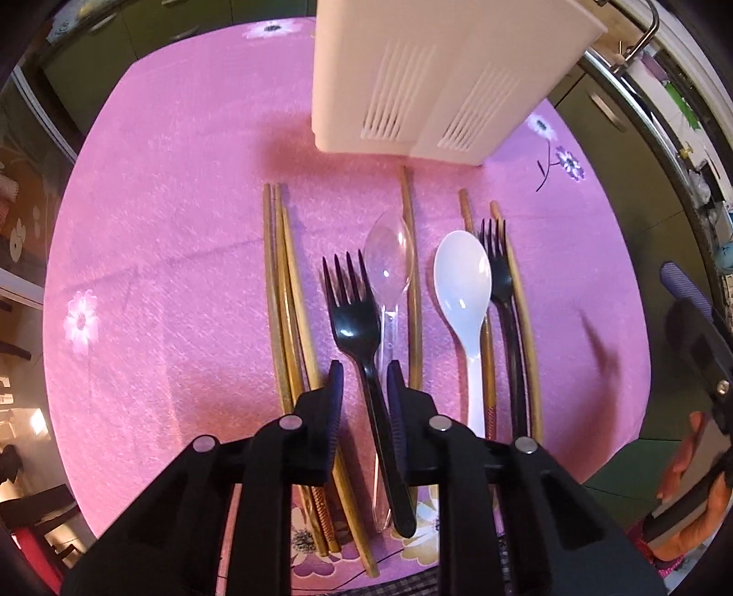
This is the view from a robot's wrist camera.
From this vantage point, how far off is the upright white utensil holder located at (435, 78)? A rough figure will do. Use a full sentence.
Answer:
The estimated depth of the upright white utensil holder located at (435, 78) from the camera is 108 mm.
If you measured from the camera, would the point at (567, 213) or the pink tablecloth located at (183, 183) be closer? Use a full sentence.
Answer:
Of the point at (567, 213) and the pink tablecloth located at (183, 183), the lower depth value goes to the pink tablecloth located at (183, 183).
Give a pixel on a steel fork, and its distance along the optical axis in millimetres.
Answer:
I'd need a view that shows the steel fork, and this one doesn't.
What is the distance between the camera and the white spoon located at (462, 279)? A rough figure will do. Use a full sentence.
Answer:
The photo places the white spoon located at (462, 279) at a depth of 155 mm.
